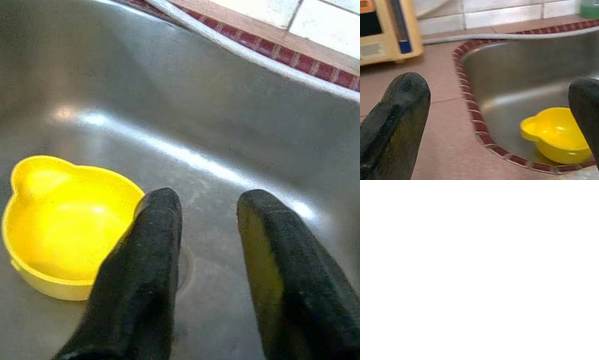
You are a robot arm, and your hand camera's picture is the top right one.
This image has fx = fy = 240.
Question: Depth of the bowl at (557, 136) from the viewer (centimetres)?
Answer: 39.6 centimetres

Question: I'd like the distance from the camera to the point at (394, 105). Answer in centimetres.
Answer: 7.4 centimetres

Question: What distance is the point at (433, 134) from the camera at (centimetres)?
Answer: 24.4 centimetres

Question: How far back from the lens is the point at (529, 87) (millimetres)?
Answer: 523 millimetres

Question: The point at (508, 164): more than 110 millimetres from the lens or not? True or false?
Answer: true

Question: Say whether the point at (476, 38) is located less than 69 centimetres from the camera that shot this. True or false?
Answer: true

